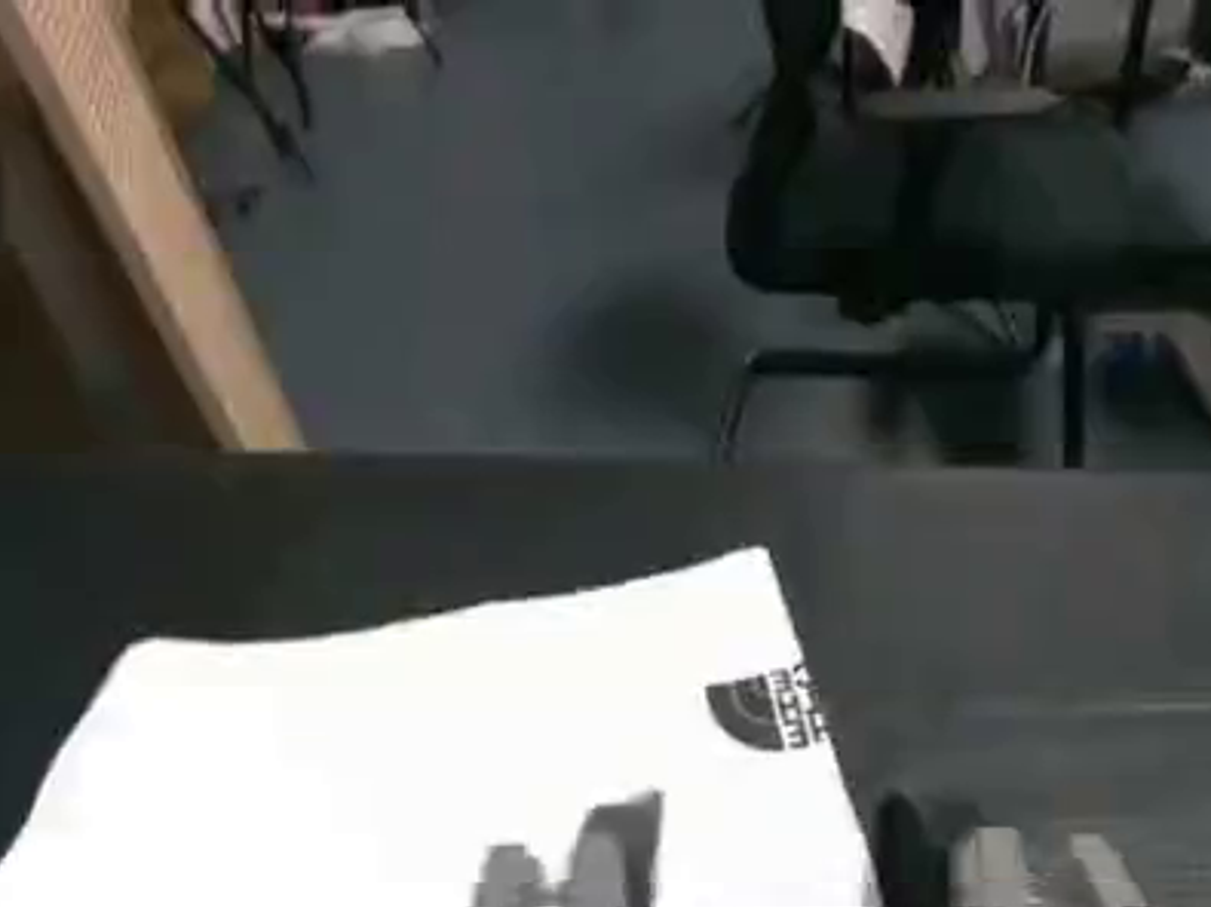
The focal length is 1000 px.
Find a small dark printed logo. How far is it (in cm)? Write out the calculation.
Position in the image: (767, 715)
Edge pixels: (722, 725), (818, 702)
Apparent size = sqrt((818 - 722)^2 + (725 - 702)^2) = 99 px
Real size: about 2.3 cm
Distance = focal length * real size / apparent size = 1000 * 2.3 / 99 = 23.2 cm
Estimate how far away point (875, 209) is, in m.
1.188
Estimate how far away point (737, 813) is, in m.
0.216
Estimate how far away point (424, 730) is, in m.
0.239
